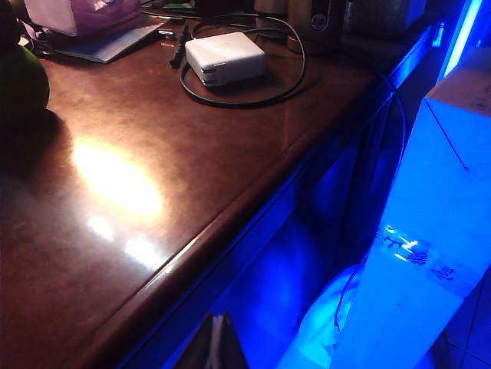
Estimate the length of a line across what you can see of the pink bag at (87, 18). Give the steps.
True size: about 14.3 cm
Opposite edges: (31, 18), (132, 18)
Size in the image = 132 - 31 = 101 px
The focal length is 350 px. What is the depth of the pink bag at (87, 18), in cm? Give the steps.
Depth = focal length * true size / size in the image = 350 * 14.3 / 101 = 49.6 cm
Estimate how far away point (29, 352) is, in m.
0.177
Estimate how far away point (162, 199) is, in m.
0.263
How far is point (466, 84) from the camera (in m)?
0.333
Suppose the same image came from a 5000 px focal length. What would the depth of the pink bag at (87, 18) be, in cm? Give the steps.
Depth = focal length * true size / size in the image = 5000 * 14.3 / 101 = 707.9 cm
